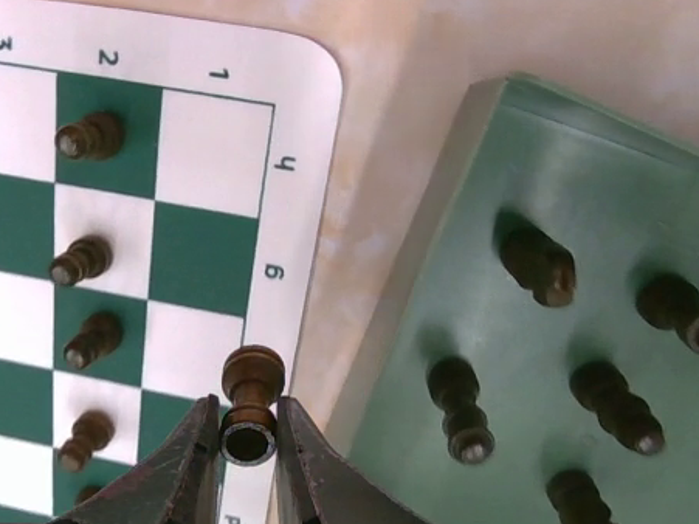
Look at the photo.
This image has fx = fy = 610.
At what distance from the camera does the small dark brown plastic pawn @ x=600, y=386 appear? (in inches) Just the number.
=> 7.8
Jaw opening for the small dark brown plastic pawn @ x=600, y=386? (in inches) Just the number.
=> 0.6
